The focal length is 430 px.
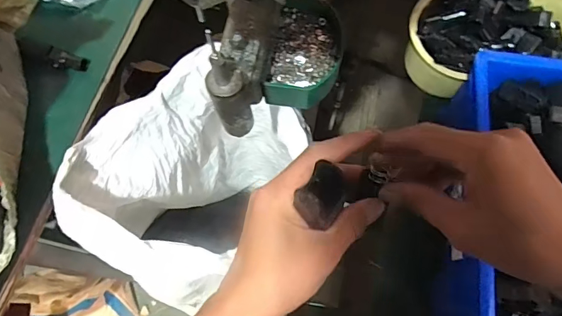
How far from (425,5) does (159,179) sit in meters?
0.45

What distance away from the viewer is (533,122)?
1.450ft

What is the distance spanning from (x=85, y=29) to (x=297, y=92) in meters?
0.32

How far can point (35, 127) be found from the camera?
589 mm

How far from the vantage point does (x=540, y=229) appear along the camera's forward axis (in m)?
0.22

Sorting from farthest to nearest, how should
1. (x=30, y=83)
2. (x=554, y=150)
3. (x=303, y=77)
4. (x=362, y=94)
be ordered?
(x=362, y=94) → (x=30, y=83) → (x=303, y=77) → (x=554, y=150)

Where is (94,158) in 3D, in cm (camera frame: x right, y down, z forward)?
(-25.6, 0.1, 59.5)

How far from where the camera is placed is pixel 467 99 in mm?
476

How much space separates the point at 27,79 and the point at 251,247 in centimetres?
47.3

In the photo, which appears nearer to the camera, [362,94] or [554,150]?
[554,150]

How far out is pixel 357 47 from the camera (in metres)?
1.32

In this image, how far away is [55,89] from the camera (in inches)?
23.59

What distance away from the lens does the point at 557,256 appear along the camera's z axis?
0.705 ft

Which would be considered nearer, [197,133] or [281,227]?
[281,227]

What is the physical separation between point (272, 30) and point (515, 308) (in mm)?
389

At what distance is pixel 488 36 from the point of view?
49.6 cm

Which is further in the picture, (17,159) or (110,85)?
(110,85)

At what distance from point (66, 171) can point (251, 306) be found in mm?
378

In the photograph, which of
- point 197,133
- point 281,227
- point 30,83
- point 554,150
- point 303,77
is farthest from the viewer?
point 197,133

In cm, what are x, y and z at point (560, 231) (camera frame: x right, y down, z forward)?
(14.1, 3.7, 21.4)

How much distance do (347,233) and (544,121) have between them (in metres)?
0.29

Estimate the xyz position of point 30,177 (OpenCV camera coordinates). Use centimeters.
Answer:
(-33.2, 2.6, 57.4)

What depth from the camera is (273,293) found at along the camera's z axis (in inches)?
10.55
